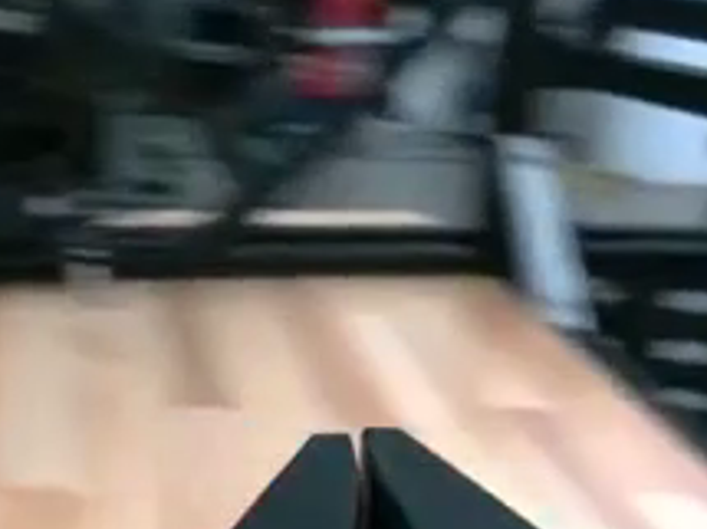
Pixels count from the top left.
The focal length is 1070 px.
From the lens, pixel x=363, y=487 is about 9 cm away.
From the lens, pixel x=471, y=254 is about 80 cm away.
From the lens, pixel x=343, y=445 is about 10 cm away.
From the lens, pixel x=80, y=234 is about 72 cm away.
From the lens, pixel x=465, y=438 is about 54 cm away.
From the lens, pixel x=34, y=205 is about 70 cm away.
